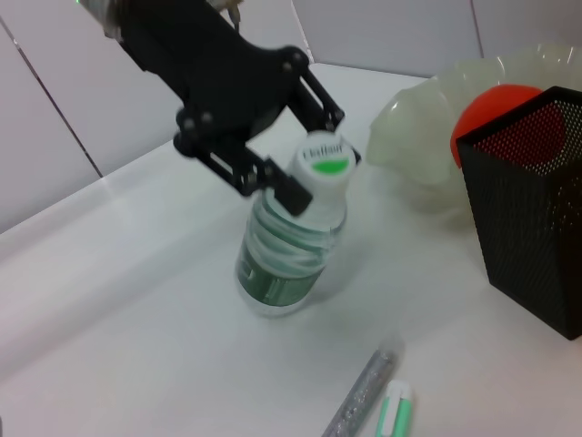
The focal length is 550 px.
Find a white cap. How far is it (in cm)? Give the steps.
Pixel: (324, 163)
Edges: (295, 153), (350, 175)
Size in the image = √((350 − 295)² + (175 − 153)²) = 59 px
Actual size ≈ 3.3 cm
Depth = focal length × actual size / size in the image = 550 × 3.3 / 59 = 30.8 cm
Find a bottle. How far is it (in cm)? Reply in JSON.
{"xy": [285, 250], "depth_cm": 33.4}
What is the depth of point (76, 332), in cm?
50.9
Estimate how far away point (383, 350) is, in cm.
35.1
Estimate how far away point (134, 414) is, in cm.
39.0
